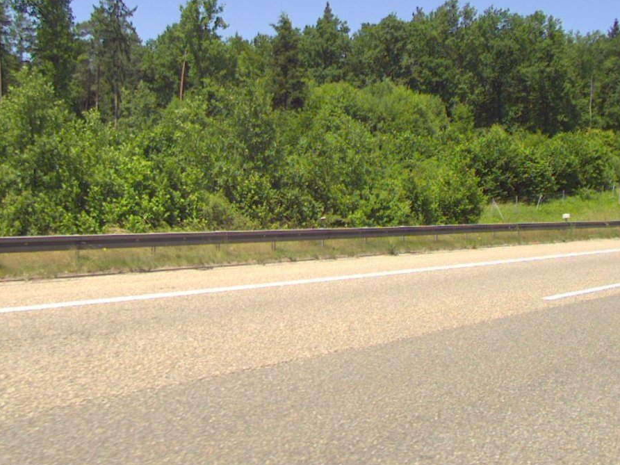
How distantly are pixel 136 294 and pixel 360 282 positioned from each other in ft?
13.9

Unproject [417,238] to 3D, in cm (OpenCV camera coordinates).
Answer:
(336, 17, 2282)

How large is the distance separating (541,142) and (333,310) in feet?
183

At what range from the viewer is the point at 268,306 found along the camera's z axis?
9538 millimetres

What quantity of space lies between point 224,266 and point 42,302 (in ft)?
20.1

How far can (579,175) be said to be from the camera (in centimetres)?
5999

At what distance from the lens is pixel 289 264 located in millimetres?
16102

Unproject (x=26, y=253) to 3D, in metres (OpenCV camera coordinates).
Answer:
(-5.68, 0.42, 13.27)

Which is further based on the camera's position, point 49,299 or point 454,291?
point 454,291

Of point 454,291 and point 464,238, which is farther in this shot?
point 464,238

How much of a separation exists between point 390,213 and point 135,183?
12.0 m

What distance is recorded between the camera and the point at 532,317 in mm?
9365

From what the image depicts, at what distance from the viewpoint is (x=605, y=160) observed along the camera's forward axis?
63.3 m

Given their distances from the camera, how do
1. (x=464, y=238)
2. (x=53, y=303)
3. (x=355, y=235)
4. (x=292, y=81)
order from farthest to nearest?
1. (x=292, y=81)
2. (x=464, y=238)
3. (x=355, y=235)
4. (x=53, y=303)

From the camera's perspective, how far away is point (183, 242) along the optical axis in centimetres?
1694

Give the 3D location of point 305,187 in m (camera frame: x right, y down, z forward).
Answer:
(-0.20, -1.55, 24.86)

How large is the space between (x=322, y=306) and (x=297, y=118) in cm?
5586

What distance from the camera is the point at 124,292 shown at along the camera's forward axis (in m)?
10.5

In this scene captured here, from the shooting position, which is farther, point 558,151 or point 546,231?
point 558,151

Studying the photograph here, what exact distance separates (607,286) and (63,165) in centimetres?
1319

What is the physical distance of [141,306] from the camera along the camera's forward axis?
9.15m

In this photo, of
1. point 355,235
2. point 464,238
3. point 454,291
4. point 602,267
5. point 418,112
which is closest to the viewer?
point 454,291

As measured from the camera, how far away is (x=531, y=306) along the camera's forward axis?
34.0 feet
